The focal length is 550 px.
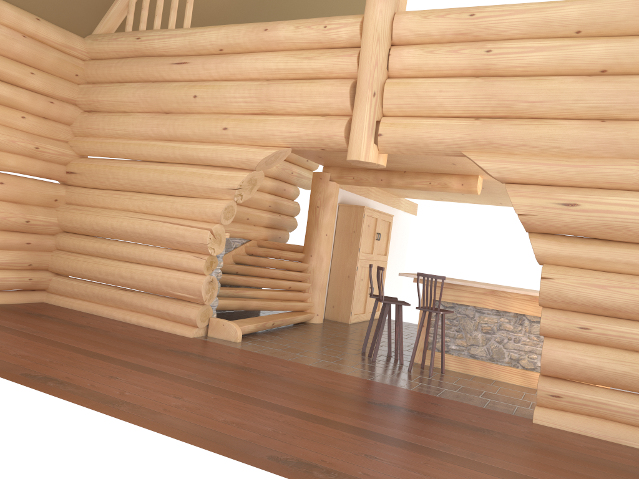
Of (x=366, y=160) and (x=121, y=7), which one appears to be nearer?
(x=366, y=160)

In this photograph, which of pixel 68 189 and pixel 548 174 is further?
pixel 68 189

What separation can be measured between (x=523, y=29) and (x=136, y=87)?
18.5 feet

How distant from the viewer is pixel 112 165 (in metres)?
8.70

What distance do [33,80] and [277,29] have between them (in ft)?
12.7

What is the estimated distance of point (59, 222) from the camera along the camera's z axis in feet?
29.5

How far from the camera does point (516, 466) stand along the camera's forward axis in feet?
14.2

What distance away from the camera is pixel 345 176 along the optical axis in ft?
34.5

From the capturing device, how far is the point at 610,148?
18.4ft

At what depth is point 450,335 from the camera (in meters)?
7.86

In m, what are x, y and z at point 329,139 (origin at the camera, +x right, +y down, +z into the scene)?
(0.12, -1.27, 7.02)

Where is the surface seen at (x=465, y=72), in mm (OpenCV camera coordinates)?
(1694, -1941, 6433)

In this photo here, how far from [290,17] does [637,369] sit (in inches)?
378

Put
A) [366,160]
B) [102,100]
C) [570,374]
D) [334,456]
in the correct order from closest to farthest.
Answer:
[334,456], [570,374], [366,160], [102,100]

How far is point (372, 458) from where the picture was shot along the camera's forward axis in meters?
4.12

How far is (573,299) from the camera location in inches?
222

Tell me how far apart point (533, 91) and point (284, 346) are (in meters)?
4.65

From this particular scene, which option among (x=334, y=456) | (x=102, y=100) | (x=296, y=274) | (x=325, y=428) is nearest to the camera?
(x=334, y=456)

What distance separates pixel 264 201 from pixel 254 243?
2.84 ft

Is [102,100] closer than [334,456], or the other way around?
[334,456]

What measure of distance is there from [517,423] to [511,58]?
12.8 ft

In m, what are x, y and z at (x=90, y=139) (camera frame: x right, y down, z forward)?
(-3.72, -1.62, 8.98)

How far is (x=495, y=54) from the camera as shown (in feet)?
20.4
